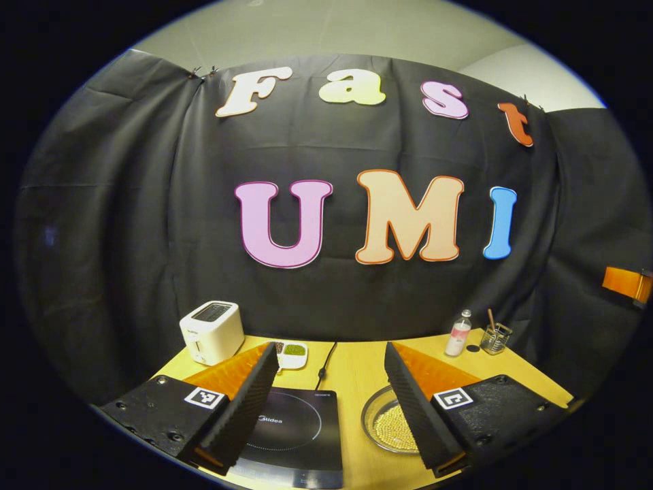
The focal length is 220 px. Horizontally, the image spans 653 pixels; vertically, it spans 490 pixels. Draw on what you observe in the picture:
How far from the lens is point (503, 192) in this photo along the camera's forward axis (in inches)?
21.69

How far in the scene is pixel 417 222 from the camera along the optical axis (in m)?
0.596

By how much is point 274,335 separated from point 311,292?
9.46 inches

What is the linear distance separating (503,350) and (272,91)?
4.268 ft

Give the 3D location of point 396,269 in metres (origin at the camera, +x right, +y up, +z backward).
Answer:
(0.215, -0.086, -0.636)

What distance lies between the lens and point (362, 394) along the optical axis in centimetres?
39.7

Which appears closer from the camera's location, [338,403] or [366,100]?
[338,403]

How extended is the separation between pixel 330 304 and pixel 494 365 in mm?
583

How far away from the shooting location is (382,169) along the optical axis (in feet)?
1.953

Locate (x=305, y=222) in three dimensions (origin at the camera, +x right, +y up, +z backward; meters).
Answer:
(-0.061, 0.074, -0.632)

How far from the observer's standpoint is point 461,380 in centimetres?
7.3

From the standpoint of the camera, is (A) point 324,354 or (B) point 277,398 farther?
(A) point 324,354

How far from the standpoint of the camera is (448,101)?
1.694 feet

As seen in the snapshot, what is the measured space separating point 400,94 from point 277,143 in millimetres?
467

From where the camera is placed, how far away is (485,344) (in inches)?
19.82

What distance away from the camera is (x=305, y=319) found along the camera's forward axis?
673 mm

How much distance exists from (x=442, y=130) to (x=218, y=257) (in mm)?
880

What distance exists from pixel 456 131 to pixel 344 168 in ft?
1.374

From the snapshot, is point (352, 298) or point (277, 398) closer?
point (277, 398)

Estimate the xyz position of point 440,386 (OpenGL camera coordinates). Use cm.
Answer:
(5.4, -7.7, -7.2)

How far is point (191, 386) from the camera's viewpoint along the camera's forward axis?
0.203ft
